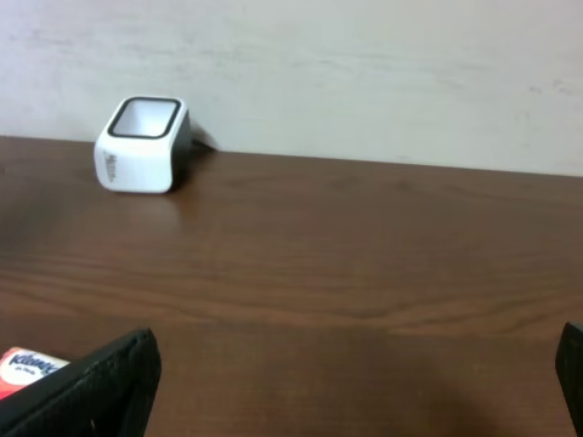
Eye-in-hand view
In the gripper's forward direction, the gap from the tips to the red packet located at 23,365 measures 4.0 inches.
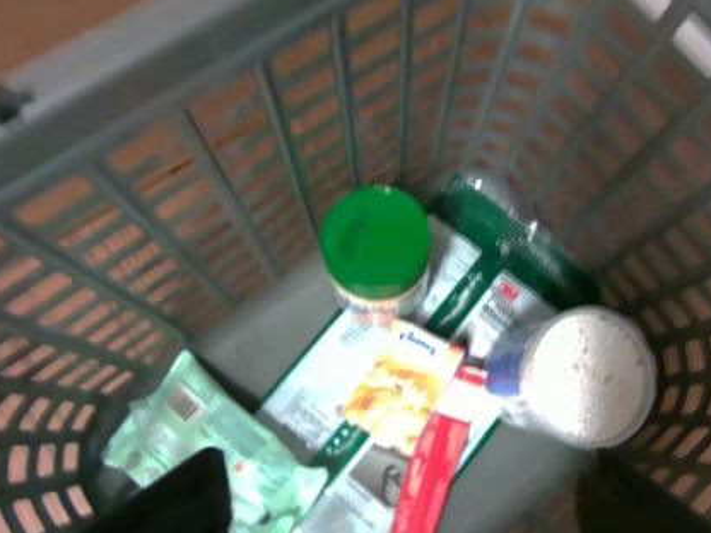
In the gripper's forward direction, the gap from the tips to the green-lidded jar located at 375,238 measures 9.3 inches.
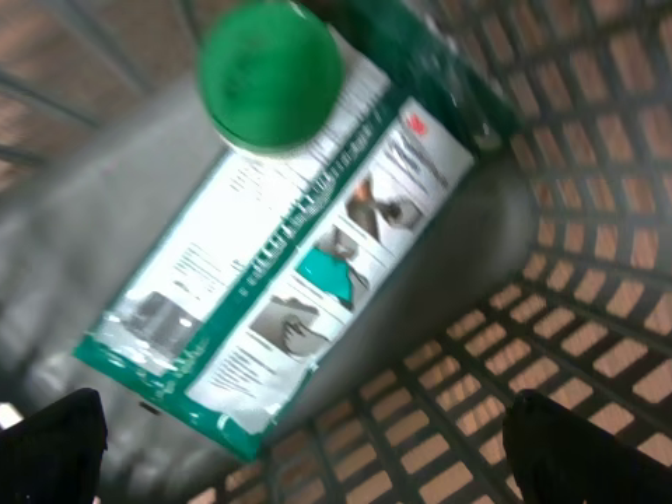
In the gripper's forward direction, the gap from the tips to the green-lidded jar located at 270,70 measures 5.8 inches.
